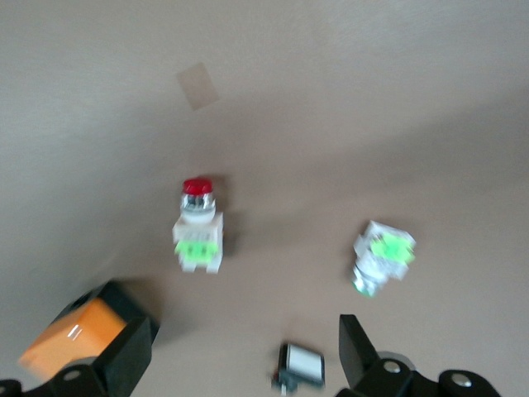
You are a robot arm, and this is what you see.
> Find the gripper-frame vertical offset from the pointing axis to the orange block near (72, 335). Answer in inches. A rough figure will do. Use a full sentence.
In the gripper's own frame, the vertical correction needed to align with the orange block near (72, 335) is 2 inches down.
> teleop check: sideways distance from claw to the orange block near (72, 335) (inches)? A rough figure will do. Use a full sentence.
Compared with the fingertips, the orange block near (72, 335) sits off to the side by 6 inches left.
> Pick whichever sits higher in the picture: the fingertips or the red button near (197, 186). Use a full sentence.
In the picture, the red button near (197, 186) appears higher than the fingertips.
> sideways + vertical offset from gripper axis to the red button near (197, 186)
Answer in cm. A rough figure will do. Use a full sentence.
To line the gripper up with the red button near (197, 186) in its own frame, it should move 5 centimeters left and 7 centimeters up.
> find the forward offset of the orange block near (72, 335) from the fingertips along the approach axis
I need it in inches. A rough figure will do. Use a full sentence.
The approach-axis offset between the TCP and the orange block near (72, 335) is 4 inches.
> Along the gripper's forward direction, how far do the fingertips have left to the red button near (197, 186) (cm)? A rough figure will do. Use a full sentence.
Along the gripper's pointing direction, the red button near (197, 186) lies ahead of the fingertips by 10 centimeters.
